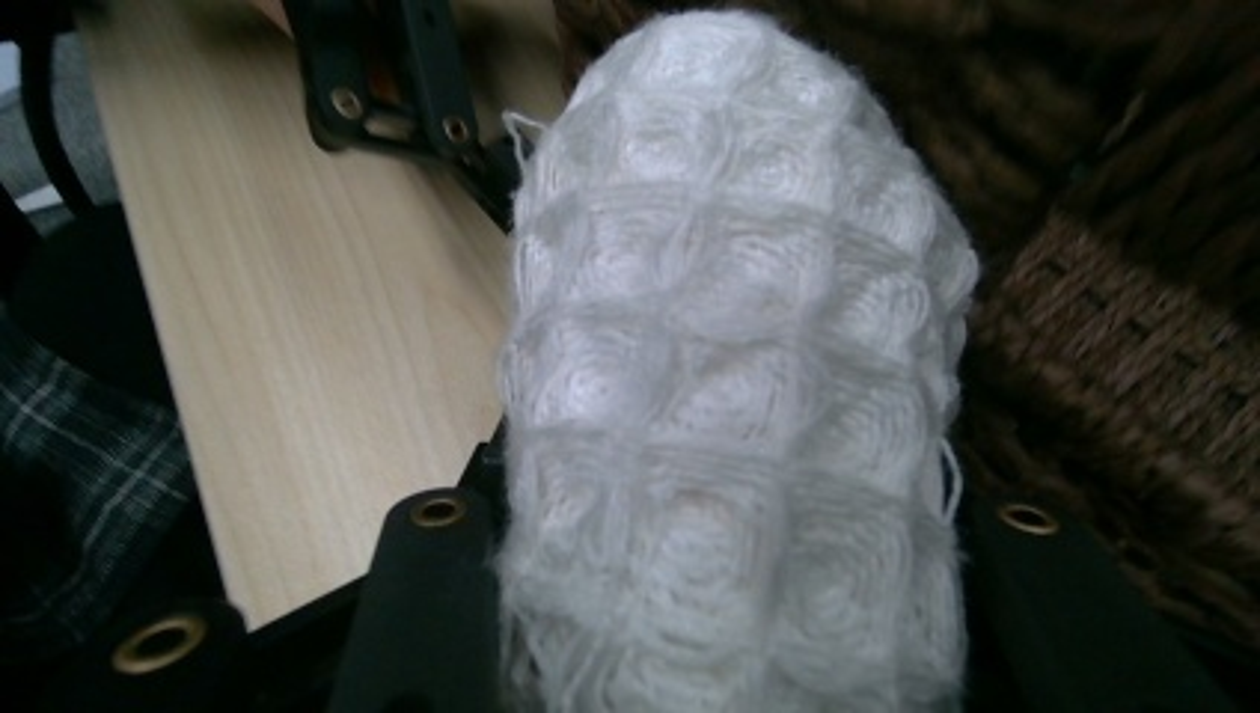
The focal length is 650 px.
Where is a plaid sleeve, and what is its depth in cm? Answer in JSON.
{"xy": [72, 432], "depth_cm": 21.3}
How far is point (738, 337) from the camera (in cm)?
6.6
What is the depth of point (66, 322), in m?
0.23
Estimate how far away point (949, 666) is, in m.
0.06
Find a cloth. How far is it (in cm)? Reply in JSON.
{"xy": [726, 343], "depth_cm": 6.6}
